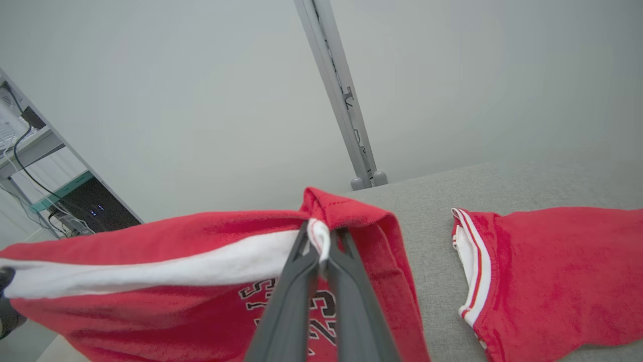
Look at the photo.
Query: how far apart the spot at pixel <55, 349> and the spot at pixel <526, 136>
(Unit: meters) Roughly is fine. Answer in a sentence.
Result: The spot at pixel <55, 349> and the spot at pixel <526, 136> sit about 1.14 metres from each other.
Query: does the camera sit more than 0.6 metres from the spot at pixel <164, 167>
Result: yes
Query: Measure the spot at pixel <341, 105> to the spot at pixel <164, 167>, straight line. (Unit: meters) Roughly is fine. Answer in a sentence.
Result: The segment joining the spot at pixel <341, 105> and the spot at pixel <164, 167> has a length of 0.69 metres.
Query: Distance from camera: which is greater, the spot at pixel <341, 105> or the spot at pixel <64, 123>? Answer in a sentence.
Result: In this photo, of the spot at pixel <341, 105> and the spot at pixel <64, 123>, the more distant one is the spot at pixel <64, 123>.
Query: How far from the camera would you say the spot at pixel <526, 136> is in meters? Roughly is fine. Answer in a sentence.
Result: From where the picture was taken, the spot at pixel <526, 136> is about 0.63 metres away.
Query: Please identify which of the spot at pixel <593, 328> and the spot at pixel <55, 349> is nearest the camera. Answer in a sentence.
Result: The spot at pixel <593, 328> and the spot at pixel <55, 349> differ in depth, and the closer of them is the spot at pixel <593, 328>.
